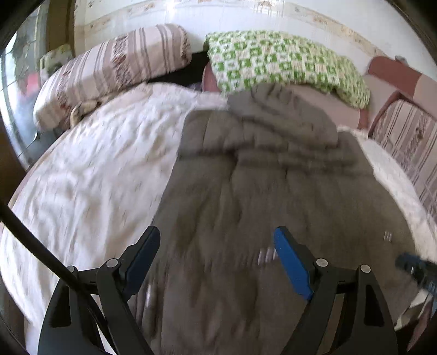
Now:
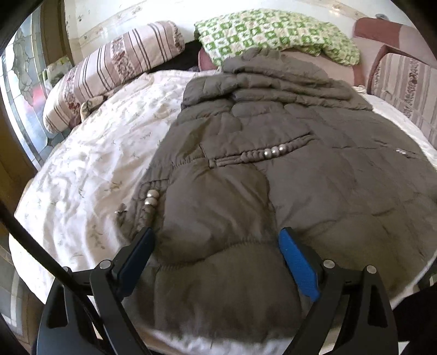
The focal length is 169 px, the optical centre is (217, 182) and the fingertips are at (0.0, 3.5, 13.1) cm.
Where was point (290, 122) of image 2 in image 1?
[289, 211]
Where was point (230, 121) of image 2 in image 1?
[229, 203]
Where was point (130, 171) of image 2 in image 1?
[122, 245]
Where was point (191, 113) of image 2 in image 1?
[187, 178]
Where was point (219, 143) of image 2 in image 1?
[215, 242]
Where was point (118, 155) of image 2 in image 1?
[108, 211]
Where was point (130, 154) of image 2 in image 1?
[121, 215]
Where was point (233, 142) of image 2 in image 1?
[229, 243]
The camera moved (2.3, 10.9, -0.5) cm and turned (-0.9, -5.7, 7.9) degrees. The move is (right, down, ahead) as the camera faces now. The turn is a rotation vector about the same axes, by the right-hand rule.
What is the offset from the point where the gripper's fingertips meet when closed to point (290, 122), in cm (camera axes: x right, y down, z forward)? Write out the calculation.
Match in image 1: (289, 211)
Lens distortion: too large to triangulate
Depth ≈ 21.8 cm
Right of the camera ≈ 10.7 cm
Down from the camera ≈ -8.8 cm
From the fingertips = (right, down, depth) − fingertips = (10.7, -8.8, 21.8) − (0.0, 3.5, 13.1) = (10.7, -12.3, 8.7) cm
Between the fingers? no
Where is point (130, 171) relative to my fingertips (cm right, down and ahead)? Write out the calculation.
Match in image 1: (122, 245)
Lens distortion: too large to triangulate
Depth ≈ 20.4 cm
Right of the camera ≈ -11.7 cm
Down from the camera ≈ -1.5 cm
From the fingertips = (right, down, depth) − fingertips = (-11.7, -1.5, 20.4) − (0.0, 3.5, 13.1) = (-11.7, -5.0, 7.3) cm
Between the fingers? no
